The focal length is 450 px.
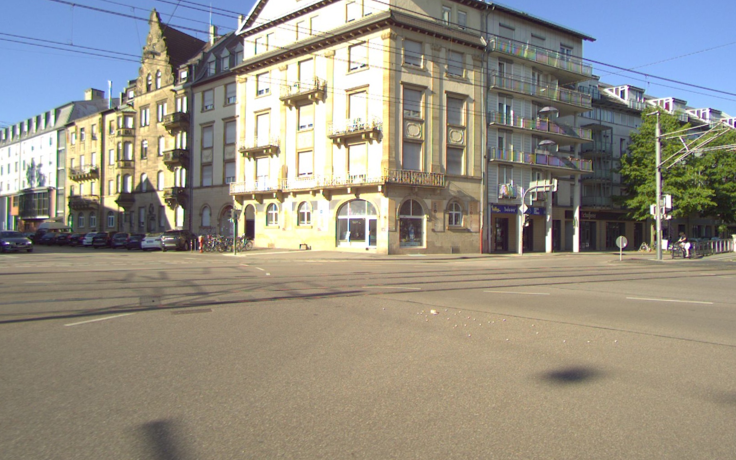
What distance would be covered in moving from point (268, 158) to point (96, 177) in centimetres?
3038

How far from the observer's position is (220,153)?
4079 centimetres

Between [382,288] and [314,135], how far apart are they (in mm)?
25864

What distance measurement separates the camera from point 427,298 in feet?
28.6

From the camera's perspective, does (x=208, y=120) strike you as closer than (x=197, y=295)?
No

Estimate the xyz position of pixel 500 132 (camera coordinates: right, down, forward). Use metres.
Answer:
(10.70, -7.61, 36.30)

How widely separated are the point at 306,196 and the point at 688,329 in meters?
29.7

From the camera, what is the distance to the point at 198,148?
42.7 m

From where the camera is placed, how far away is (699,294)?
31.9 feet

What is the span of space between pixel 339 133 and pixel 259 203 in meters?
10.1

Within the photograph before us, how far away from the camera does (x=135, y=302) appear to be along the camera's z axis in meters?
7.72

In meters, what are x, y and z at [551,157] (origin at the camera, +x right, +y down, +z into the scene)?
(15.69, -6.01, 38.63)

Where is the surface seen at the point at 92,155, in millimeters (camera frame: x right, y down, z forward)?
(-34391, -8886, 54438)

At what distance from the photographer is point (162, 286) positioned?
9814mm

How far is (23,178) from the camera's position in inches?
2746

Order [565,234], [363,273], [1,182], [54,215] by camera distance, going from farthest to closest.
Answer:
[1,182], [54,215], [565,234], [363,273]

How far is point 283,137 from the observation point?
3607cm

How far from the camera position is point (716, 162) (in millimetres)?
51515

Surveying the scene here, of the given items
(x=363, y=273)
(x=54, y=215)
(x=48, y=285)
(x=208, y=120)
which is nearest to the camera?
(x=48, y=285)

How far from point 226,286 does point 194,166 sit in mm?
36320

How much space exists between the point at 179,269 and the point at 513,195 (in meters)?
29.4

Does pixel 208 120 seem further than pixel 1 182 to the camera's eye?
No

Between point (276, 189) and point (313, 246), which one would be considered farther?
point (276, 189)
